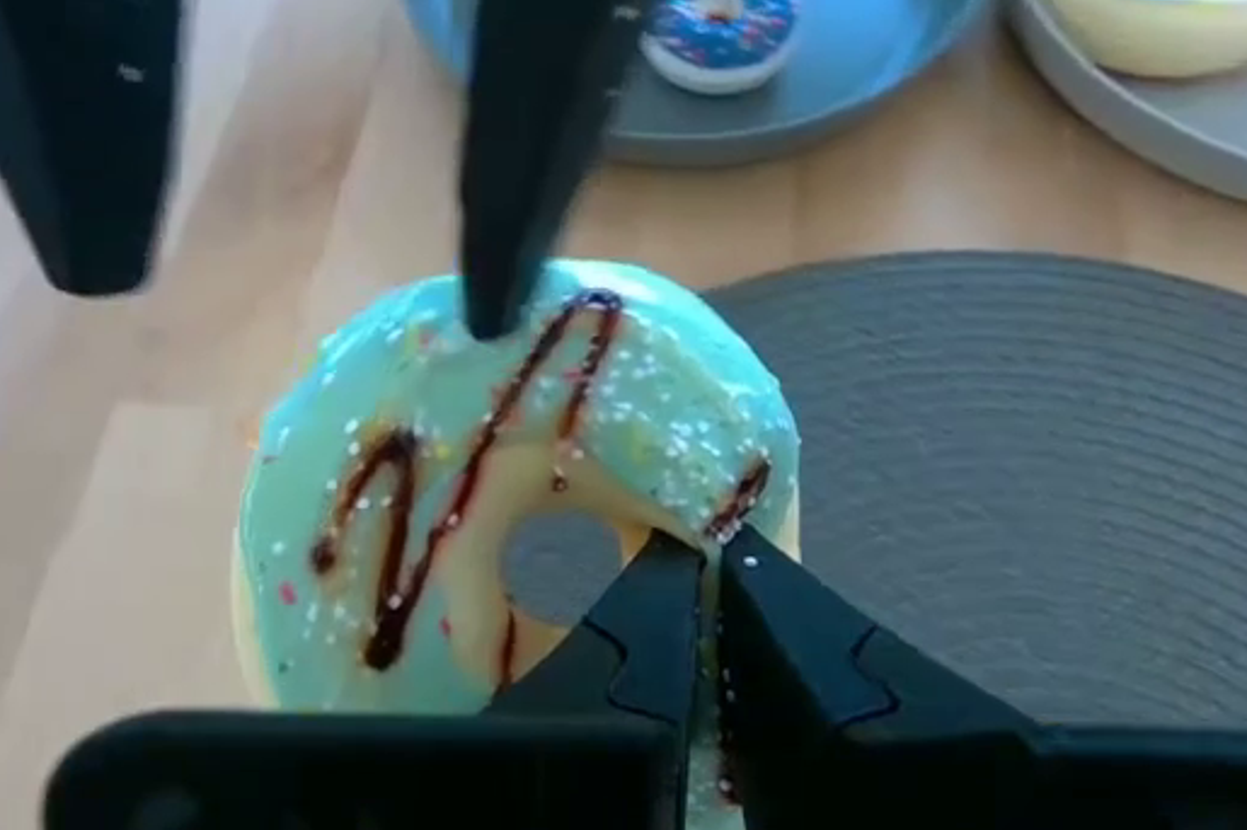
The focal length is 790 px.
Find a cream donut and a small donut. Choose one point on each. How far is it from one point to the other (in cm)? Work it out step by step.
Cream donut: at (611, 412), depth: about 9.8 cm
Small donut: at (717, 42), depth: about 24.0 cm
Offset across the image: about 12.1 cm
Depth offset = 24.0 - 9.8 = 14.2 cm
Total distance = sqrt(offset across the image^2 + depth offset^2) = sqrt(12.1^2 + 14.2^2) = 18.7 cm
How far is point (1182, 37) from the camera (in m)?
0.222
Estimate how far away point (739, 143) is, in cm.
22.8
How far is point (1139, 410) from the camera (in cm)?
20.6
